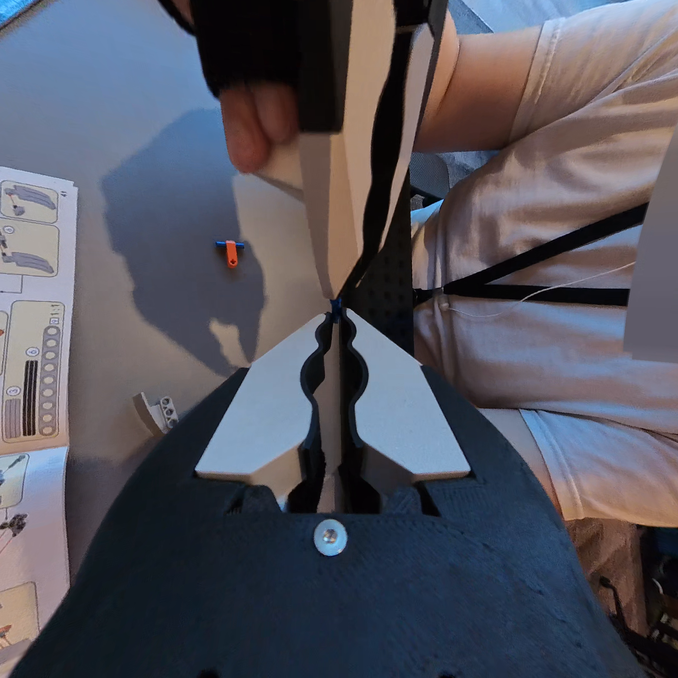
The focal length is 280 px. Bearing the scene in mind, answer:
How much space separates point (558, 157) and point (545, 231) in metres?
0.07

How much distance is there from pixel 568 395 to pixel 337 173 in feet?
1.00

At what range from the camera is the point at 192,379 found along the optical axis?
237 mm

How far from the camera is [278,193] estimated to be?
28.8 centimetres

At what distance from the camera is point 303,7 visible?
0.215 ft

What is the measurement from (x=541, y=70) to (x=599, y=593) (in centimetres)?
337.3

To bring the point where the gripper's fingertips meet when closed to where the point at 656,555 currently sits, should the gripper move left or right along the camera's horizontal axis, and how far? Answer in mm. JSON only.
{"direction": "right", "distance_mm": 2975}

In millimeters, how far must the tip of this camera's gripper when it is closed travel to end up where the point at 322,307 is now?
155

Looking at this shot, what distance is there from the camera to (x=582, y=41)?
0.25m

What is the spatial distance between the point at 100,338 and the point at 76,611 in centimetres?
21.4

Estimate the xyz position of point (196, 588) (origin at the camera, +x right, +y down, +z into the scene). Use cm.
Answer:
(-2.2, 3.9, 4.5)

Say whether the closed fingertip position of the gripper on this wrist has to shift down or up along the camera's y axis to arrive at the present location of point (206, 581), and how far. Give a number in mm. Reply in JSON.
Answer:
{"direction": "down", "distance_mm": 53}

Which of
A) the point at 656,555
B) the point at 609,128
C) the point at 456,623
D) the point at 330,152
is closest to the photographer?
the point at 456,623

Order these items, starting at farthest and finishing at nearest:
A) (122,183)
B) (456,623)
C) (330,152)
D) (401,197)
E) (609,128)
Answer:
(401,197) > (609,128) > (122,183) > (330,152) > (456,623)

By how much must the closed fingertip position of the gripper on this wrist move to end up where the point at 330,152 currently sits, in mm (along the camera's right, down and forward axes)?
(-2, -41, -68)

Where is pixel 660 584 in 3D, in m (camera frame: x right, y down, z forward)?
(2.959, 2.260, 2.618)

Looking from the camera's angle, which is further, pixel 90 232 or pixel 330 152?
pixel 90 232

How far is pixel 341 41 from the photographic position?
2.72 inches

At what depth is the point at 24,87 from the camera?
194mm

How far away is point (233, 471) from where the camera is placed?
0.212 ft

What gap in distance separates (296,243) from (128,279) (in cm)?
15.0

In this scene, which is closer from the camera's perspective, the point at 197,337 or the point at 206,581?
the point at 206,581

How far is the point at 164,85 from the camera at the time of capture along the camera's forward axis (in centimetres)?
23.9

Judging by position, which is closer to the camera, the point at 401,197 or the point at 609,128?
the point at 609,128

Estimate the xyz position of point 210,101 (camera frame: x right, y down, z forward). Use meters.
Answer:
(-0.116, -0.215, 0.258)

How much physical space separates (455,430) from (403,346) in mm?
264

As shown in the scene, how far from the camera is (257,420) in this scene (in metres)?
0.08
